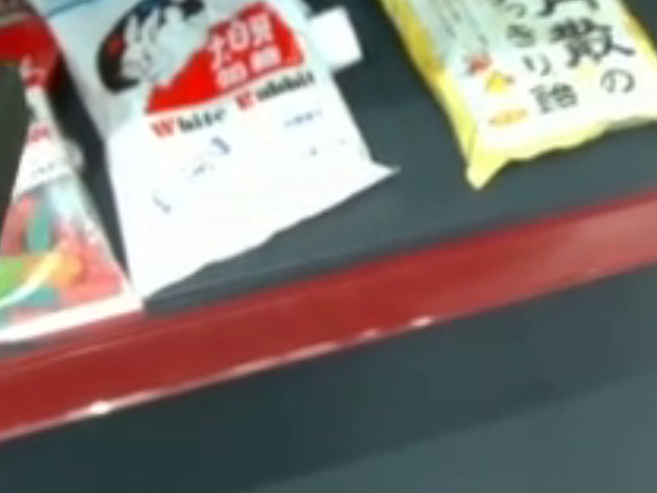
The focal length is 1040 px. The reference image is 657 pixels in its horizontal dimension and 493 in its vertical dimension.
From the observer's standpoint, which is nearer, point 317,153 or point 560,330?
point 317,153

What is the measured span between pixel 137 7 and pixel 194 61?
45 mm

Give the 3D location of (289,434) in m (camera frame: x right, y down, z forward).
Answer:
(-0.035, 0.155, 0.883)

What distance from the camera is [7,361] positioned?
1.559ft

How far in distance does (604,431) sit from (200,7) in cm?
53.3

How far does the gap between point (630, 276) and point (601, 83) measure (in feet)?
1.49

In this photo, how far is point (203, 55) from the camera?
52.7cm

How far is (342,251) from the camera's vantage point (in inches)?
19.90

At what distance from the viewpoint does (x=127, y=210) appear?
1.639ft

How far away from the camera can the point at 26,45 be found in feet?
1.73

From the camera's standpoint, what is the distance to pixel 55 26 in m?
0.53

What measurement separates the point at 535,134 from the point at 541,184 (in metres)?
0.03

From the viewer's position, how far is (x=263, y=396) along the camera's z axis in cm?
90.4

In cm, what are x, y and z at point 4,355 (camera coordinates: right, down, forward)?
(-14.6, 4.8, 47.5)

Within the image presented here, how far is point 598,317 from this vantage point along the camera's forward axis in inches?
37.05

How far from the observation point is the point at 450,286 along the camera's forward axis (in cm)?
52.6

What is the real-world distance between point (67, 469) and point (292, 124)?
47.1cm

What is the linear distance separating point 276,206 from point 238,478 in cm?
41.5

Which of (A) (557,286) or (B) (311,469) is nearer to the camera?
(A) (557,286)

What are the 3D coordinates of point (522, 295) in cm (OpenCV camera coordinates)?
(9.9, 2.5, 54.0)

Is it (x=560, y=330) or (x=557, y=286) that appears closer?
(x=557, y=286)
